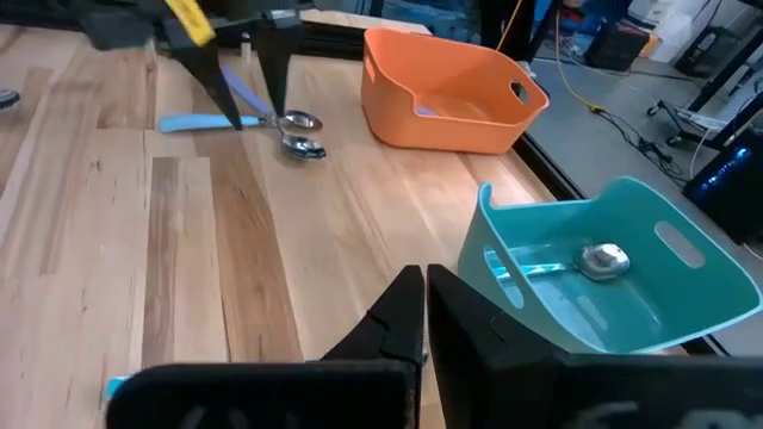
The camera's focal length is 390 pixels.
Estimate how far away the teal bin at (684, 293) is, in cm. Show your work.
Real size ≈ 21.8 cm
Edge pixels: (458, 265), (737, 265)
Size in the image = 737 − 458 = 279 px
Depth = focal length × real size ÷ size in the image = 390 × 21.8 ÷ 279 = 30.5 cm
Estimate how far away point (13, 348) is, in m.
0.205
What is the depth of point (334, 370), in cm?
3.5
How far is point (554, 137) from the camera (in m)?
2.543
